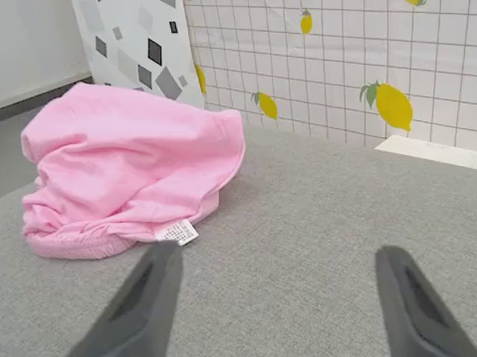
(1) I want to know how far the garment seen at column 133, row 152 is from the camera.
Solution: 353 mm
(2) How wide does the garment seen at column 133, row 152 measure?
Solution: 148 mm
